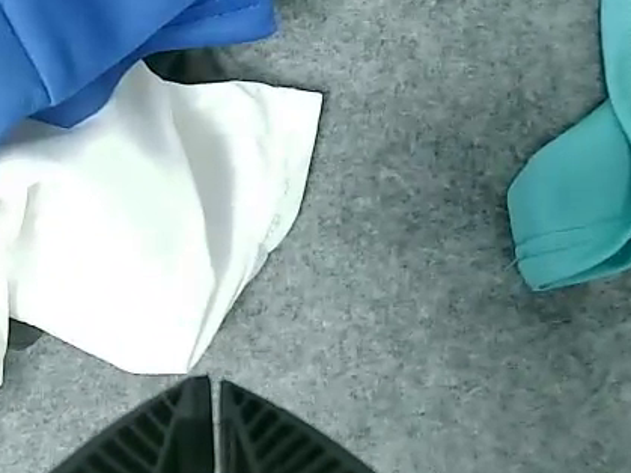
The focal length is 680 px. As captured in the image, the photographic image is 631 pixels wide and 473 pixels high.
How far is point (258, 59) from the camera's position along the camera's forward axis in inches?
11.24

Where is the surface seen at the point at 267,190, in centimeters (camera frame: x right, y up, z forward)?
(-1.8, 1.7, 25.7)

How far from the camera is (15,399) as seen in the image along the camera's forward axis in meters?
0.270

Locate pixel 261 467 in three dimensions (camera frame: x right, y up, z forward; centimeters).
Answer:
(-0.8, -3.6, 10.3)

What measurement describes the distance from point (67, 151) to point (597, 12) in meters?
0.218

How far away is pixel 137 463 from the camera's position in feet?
0.335

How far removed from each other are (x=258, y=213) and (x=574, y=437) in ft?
0.498

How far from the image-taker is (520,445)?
273 mm

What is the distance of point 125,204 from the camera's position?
0.654 feet

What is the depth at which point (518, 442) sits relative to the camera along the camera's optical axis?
27.3cm

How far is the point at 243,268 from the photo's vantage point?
0.253m

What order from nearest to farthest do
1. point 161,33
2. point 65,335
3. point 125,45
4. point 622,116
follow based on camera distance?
point 125,45
point 161,33
point 65,335
point 622,116

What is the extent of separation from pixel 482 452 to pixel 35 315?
17.8cm

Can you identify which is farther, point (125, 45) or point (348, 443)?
point (348, 443)

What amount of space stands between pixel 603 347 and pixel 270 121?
15.7 cm

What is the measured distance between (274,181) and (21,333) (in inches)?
4.64

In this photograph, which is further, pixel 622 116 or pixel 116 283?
pixel 622 116

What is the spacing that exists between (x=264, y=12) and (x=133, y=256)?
0.084m

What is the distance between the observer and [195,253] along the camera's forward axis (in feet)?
0.725

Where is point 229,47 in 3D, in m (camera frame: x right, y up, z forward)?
(-0.036, 0.078, 0.286)

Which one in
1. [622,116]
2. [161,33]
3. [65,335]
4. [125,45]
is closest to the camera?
[125,45]

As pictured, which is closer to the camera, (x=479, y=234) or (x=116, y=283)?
(x=116, y=283)

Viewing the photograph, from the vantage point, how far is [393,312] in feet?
0.908
